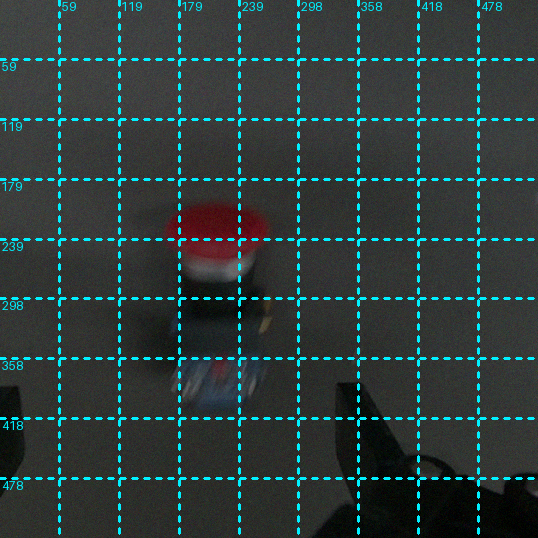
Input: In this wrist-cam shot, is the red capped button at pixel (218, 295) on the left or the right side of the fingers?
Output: Right
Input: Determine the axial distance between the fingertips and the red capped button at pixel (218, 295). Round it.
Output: 2 in
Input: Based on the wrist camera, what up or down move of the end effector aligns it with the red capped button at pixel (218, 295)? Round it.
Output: 1 in up
